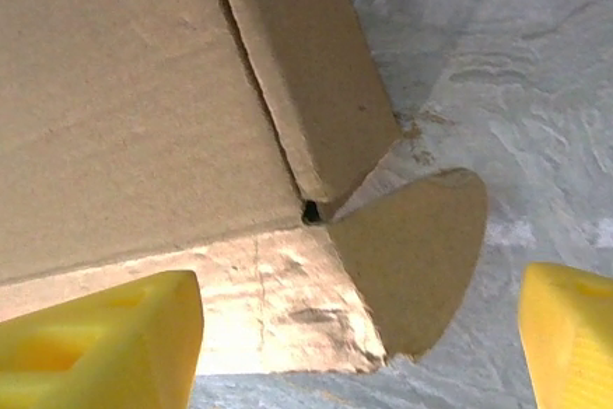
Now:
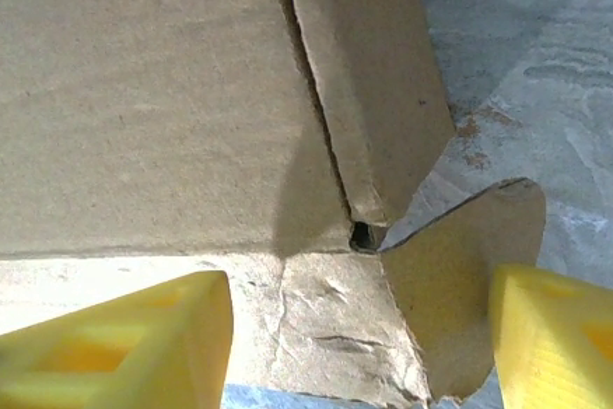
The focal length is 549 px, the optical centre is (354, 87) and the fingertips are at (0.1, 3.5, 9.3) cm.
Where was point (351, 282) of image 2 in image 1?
[308, 254]
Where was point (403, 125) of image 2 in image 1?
[343, 125]
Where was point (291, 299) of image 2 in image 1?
[266, 277]
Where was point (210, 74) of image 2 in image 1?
[187, 96]
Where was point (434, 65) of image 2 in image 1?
[377, 80]
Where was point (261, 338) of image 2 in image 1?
[248, 320]
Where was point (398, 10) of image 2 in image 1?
[336, 36]
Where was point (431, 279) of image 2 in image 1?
[376, 250]
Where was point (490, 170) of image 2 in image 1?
[435, 165]
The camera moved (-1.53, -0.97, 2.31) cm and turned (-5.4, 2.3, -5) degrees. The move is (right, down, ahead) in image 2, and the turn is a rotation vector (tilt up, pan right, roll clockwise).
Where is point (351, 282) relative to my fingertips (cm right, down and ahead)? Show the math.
In image 1: (308, 254)
Lens distortion: small
Without the rotation = (308, 254) rotated by (5.4, -2.3, 5) degrees = (275, 194)
Parallax in y = 194 − 282 = -88 px
Pixels from centre = 194 − 87 = 107 px
Depth = (focal length × move down − pixels from centre × move ahead) ÷ parallax = (549 × (-0.97) − 107 × 2.31) ÷ (-88) = (-532.53 − 247.17) ÷ (-88) = -779.7 ÷ (-88) = 8.9 cm
Right of the camera = (x − centre x) × depth ÷ focal length = (351 − 354) × 8.9 ÷ 549 = 0.0 cm
Down from the camera = (y − centre y) × depth ÷ focal length = (282 − 87) × 8.9 ÷ 549 = 3.2 cm
Offset = (right, down, depth) − fingertips = (0.0, 3.2, 8.9) − (0.1, 3.5, 9.3) = (-0.1, -0.3, -0.4) cm
Between the fingers? yes
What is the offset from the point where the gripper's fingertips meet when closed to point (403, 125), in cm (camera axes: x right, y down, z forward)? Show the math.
In image 1: (343, 125)
Lens distortion: small
Without the rotation = (343, 125) rotated by (5.4, -2.3, 5) degrees = (320, 71)
Parallax in x = 320 − 403 = -83 px
Pixels from centre = 320 − 354 = -34 px
Depth = (focal length × move right − pixels from centre × move ahead) ÷ parallax = (549 × (-1.53) − (-34) × 2.31) ÷ (-83) = (-839.97 − (-78.54)) ÷ (-83) = -761.43 ÷ (-83) = 9.2 cm
Right of the camera = (x − centre x) × depth ÷ focal length = (403 − 354) × 9.2 ÷ 549 = 0.8 cm
Down from the camera = (y − centre y) × depth ÷ focal length = (125 − 87) × 9.2 ÷ 549 = 0.6 cm
Offset = (right, down, depth) − fingertips = (0.8, 0.6, 9.2) − (0.1, 3.5, 9.3) = (0.7, -2.9, -0.1) cm
Between the fingers? no
